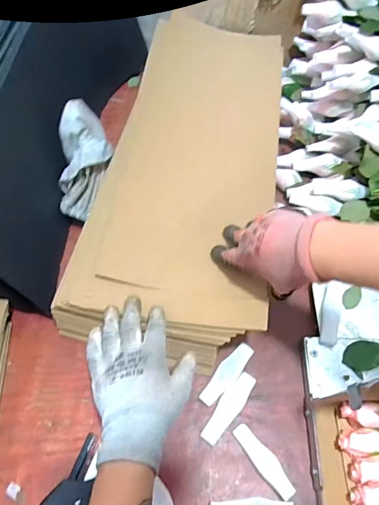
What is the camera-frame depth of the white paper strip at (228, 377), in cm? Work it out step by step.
Edge pixels: (251, 347), (200, 400)
Real size parallel to the image plane: about 9.2 cm
Size in the image = sqrt((251 - 200)^2 + (400 - 347)^2) = 74 px
Focal length: about 400 px
Depth = focal length * real size / size in the image = 400 * 9.2 / 74 = 49.7 cm
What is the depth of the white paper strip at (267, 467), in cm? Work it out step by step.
Edge pixels: (238, 425), (292, 497)
Real size parallel to the image plane: about 10.3 cm
Size in the image = sqrt((292 - 238)^2 + (497 - 425)^2) = 90 px
Depth = focal length * real size / size in the image = 400 * 10.3 / 90 = 45.8 cm
